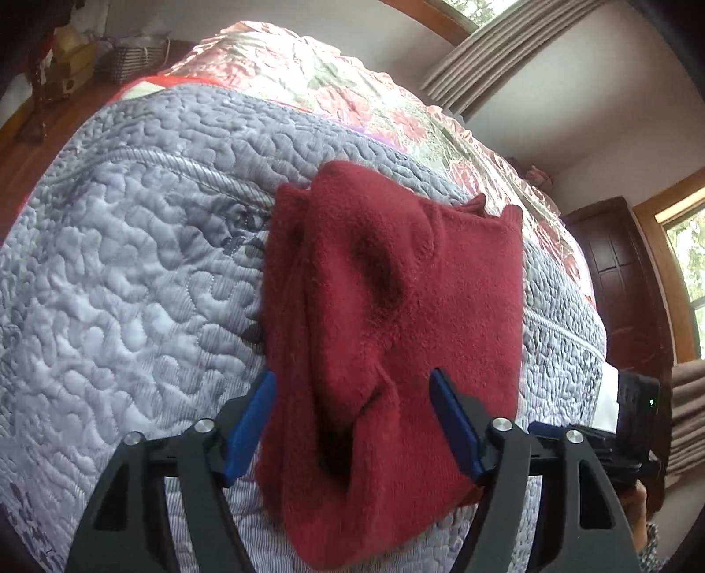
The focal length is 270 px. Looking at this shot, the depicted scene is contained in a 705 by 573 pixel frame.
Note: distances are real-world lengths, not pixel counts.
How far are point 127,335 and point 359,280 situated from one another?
16.2 cm

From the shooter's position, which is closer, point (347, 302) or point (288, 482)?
point (288, 482)

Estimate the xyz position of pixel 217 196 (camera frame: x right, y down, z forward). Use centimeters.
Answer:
(-10.5, -8.0, 18.0)

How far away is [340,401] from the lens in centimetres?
13.6

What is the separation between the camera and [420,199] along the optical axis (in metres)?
0.229

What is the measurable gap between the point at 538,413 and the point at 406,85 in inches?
65.14

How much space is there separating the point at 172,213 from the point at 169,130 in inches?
3.66

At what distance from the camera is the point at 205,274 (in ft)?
0.551

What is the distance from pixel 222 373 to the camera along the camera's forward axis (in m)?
0.152

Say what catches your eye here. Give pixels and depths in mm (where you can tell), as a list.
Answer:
- pink floral bedspread (334, 92): 644 mm
- dark red knitted garment (391, 334)

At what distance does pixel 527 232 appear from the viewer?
0.926m

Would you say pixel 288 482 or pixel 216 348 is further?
pixel 216 348

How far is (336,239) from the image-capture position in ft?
0.558

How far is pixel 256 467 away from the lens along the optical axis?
134mm

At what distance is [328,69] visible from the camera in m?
0.663

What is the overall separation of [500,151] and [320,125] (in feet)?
5.951

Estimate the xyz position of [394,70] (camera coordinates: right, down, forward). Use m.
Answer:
(0.238, -1.297, 1.108)
